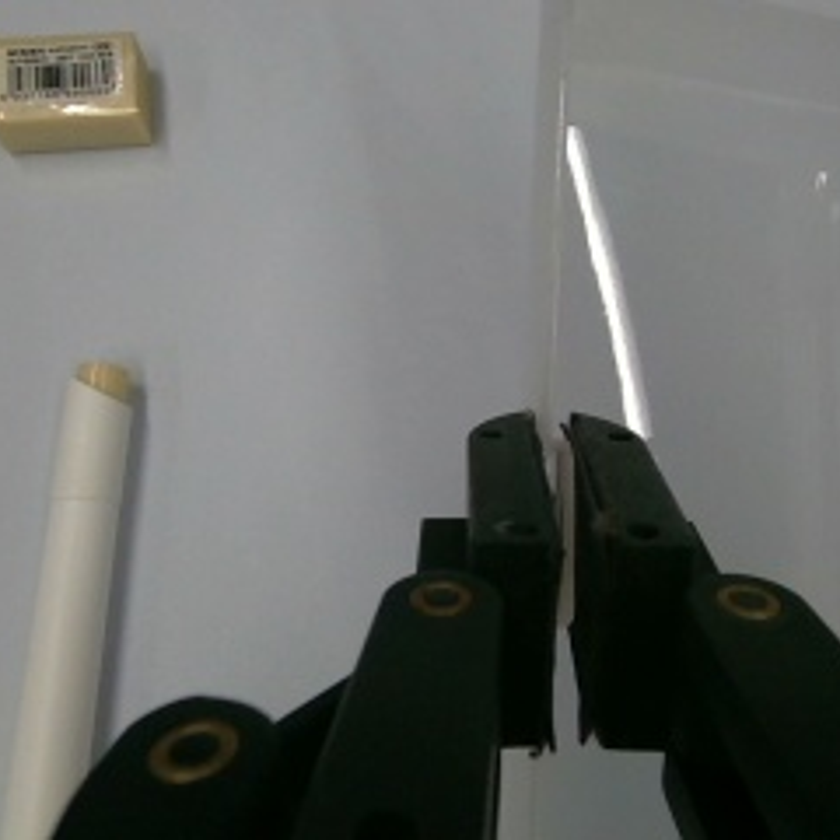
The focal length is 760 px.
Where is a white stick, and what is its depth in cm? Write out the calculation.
Pixel: (75, 593)
Edges: (38, 597), (110, 608)
Apparent span = √((110 - 38)² + (608 - 597)²) = 73 px
True span ≈ 1.3 cm
Distance from the camera = focal length · true span / apparent span = 760 · 1.3 / 73 = 13.5 cm
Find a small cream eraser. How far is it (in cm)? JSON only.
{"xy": [71, 89], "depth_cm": 16.8}
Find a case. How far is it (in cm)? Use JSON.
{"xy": [778, 351], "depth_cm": 17.6}
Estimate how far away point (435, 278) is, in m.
0.18
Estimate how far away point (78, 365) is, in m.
0.16
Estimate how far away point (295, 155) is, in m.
0.18
